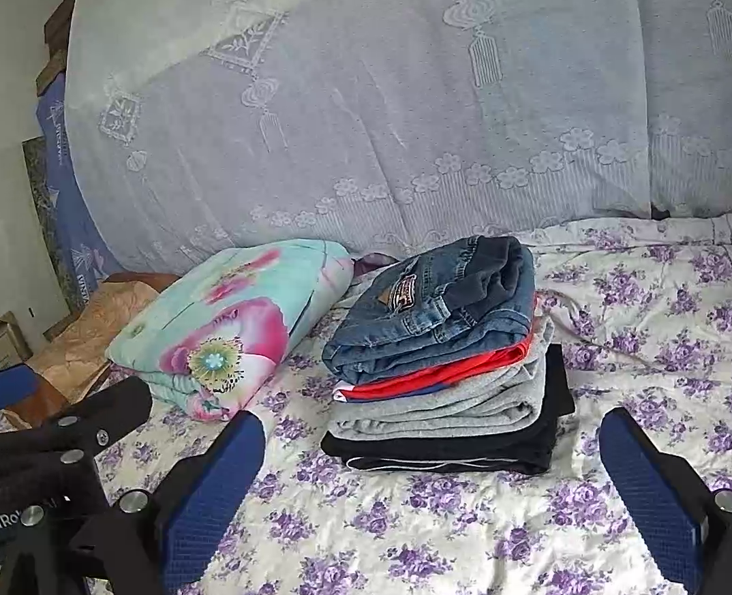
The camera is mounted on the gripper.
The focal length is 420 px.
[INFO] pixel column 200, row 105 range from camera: 834 mm.
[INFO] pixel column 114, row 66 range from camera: 862 mm.
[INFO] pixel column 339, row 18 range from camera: 646 mm.
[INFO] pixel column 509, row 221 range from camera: 665 mm.
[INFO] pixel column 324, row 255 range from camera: 844 mm.
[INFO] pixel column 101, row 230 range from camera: 1173 mm.
